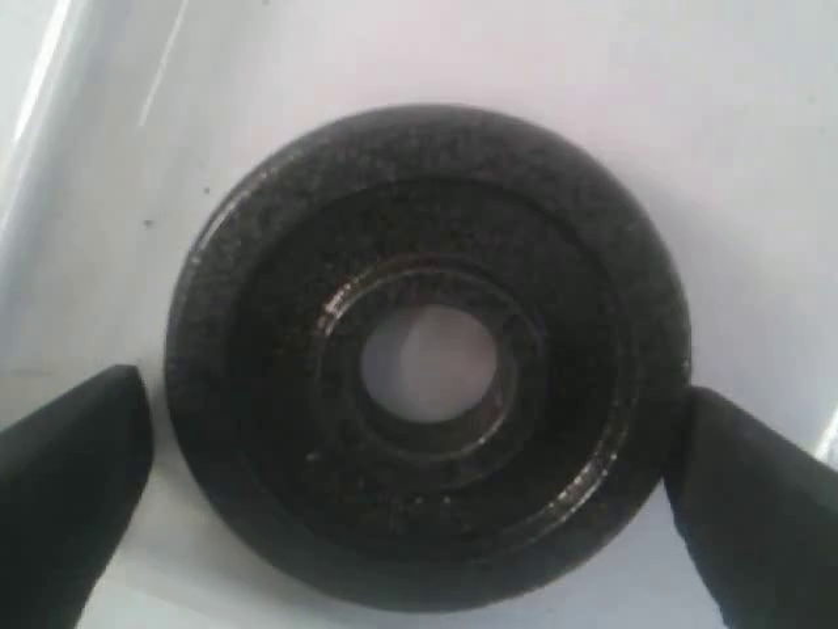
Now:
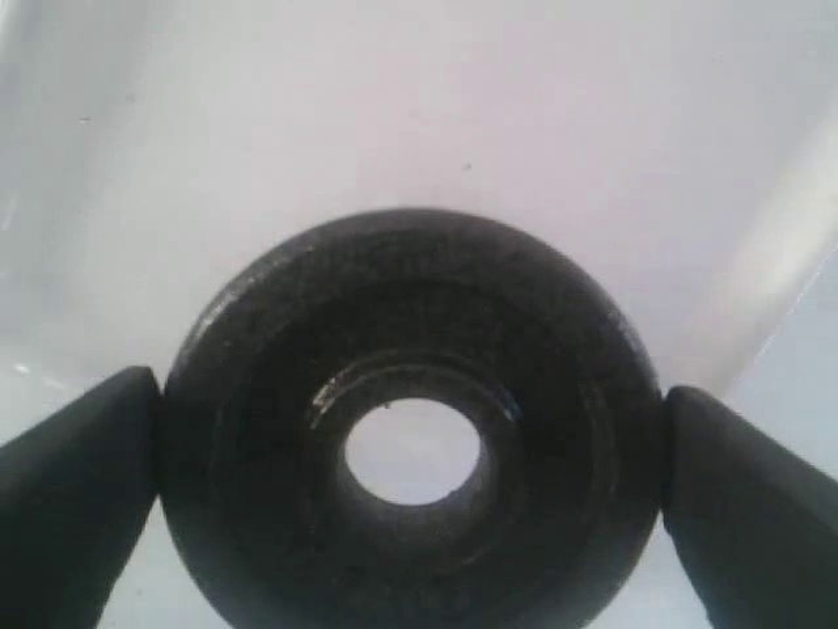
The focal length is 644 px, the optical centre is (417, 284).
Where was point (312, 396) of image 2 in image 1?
moved
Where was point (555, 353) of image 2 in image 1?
moved
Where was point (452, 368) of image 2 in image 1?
moved
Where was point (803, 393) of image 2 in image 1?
out of view
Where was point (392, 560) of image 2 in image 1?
moved
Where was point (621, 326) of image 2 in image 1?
moved
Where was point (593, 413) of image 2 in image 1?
moved
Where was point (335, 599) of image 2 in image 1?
moved
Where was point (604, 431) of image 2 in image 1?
moved
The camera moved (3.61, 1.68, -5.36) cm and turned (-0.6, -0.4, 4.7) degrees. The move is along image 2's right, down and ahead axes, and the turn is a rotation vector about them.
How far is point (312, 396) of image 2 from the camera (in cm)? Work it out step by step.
In image 1: it moved, so can't triangulate
Depth by eye ≈ 10.2 cm
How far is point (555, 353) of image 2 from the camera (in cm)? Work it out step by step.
In image 1: it moved, so can't triangulate
Depth by eye ≈ 10.1 cm
